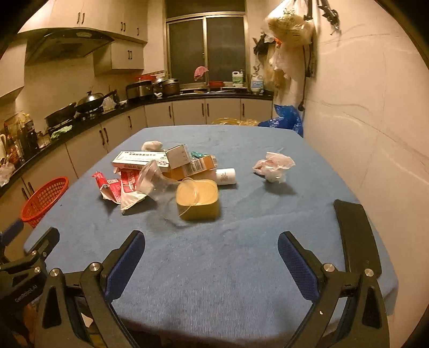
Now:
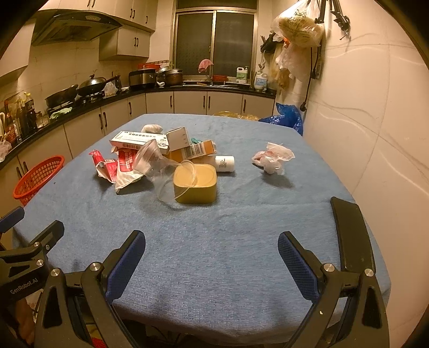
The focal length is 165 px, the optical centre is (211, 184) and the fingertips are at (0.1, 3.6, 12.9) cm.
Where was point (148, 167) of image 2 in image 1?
[151, 188]
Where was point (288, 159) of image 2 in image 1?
[289, 167]
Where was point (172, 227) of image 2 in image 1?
[178, 245]
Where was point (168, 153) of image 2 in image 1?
[169, 171]
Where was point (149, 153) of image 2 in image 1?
[151, 174]
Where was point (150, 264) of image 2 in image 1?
[160, 283]
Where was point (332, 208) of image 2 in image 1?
[335, 212]
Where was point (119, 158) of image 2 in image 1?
[122, 179]
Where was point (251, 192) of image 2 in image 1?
[253, 203]
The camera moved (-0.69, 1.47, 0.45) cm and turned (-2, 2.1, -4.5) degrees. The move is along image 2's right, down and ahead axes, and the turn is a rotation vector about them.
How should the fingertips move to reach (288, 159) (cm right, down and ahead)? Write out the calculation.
Same point in image 1: (289, 167)
Lens distortion: small
Without the rotation = (289, 167) rotated by (2, -2.1, 4.5) degrees = (283, 167)
Shift in y = 167 - 159 = 8 px, too small to triangulate
Estimated depth ≈ 26.4 cm
Right of the camera ≈ 13.6 cm
Down from the camera ≈ -4.4 cm
Offset = (right, down, depth) - fingertips = (13.6, -4.4, 26.4) - (0.1, 3.6, 12.9) = (13.5, -8.0, 13.5) cm
Between the fingers? no
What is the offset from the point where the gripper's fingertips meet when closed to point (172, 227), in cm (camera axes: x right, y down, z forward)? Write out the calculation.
Same point in image 1: (178, 245)
Lens distortion: small
Without the rotation = (178, 245) rotated by (2, -2.1, 4.5) degrees = (168, 236)
Shift in y = 236 - 227 = 9 px, too small to triangulate
Estimated depth ≈ 19.8 cm
Right of the camera ≈ -4.9 cm
Down from the camera ≈ 5.4 cm
Offset = (right, down, depth) - fingertips = (-4.9, 5.4, 19.8) - (0.1, 3.6, 12.9) = (-5.0, 1.8, 6.9) cm
Between the fingers? no
